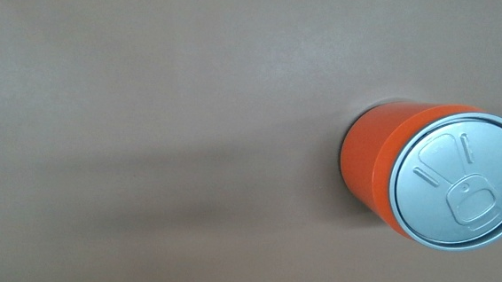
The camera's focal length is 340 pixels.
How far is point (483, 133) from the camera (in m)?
0.38
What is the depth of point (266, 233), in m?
0.64
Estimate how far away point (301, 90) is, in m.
0.57
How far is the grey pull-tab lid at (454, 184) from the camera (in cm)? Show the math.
True size: about 16.1 cm
Opposite edges: (454, 115), (454, 249)
Size in the image = 249 - 115 = 134 px
Distance from the camera = focal length * true size / size in the image = 340 * 16.1 / 134 = 40.9 cm
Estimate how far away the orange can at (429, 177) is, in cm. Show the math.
True size: about 17.2 cm
Opposite edges: (429, 104), (429, 246)
Size in the image = 246 - 104 = 142 px
Distance from the camera = focal length * true size / size in the image = 340 * 17.2 / 142 = 41.2 cm
